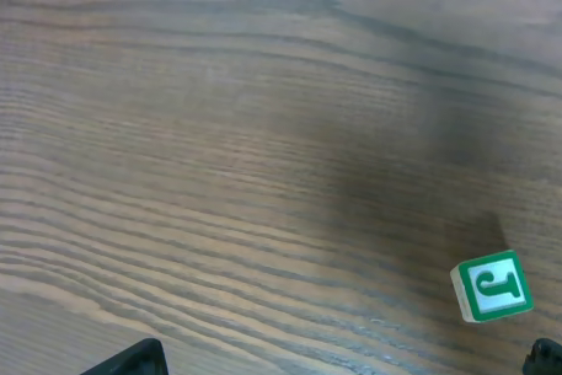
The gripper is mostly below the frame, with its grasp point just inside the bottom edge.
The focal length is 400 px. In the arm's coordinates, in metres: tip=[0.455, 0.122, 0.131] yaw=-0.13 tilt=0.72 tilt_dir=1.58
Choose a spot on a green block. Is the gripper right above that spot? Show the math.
Green block: at (488, 277)
Spot straight below the gripper: (367, 342)
Error right in the picture ≈ 0.062 m
Error up in the picture ≈ 0.033 m
Picture right, in the arm's axes = (cos(yaw), sin(yaw)) = (cos(-0.13), sin(-0.13)) = (0.992, -0.130)
Picture up, in the arm's axes = (-sin(yaw), cos(yaw)) = (0.130, 0.992)
Move = error right · picture right + error up · picture up = 0.062 · (0.992, -0.130) + 0.033 · (0.130, 0.992) = (0.066, 0.025) m
New position = tip + move = (0.455, 0.122) + (0.066, 0.025) = (0.521, 0.147) m
Distance to move = √(0.066² + 0.025²) = 0.071 m
Lined up (within 0.02 m)? 0.071 ≥ 0.02, so no
